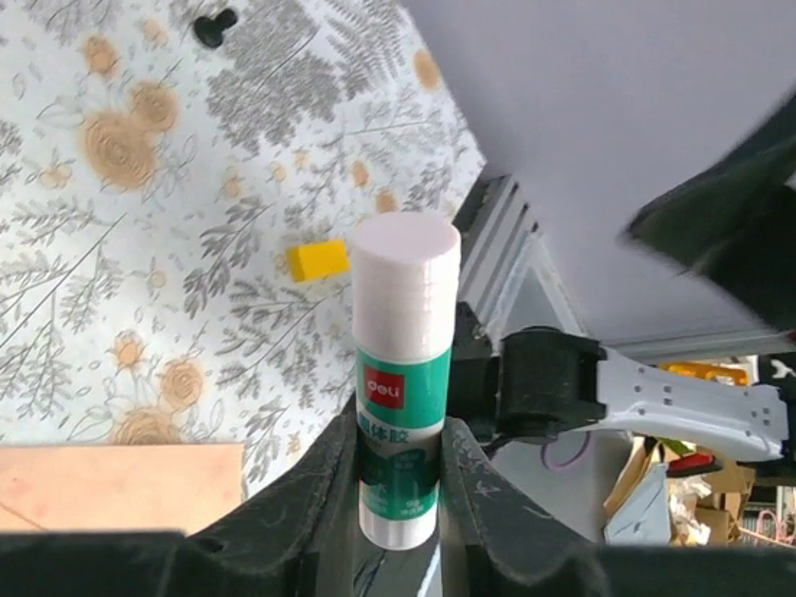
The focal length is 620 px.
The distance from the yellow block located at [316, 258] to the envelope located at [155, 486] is 19.8 centimeters.
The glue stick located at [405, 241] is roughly 1.8 centimeters across.
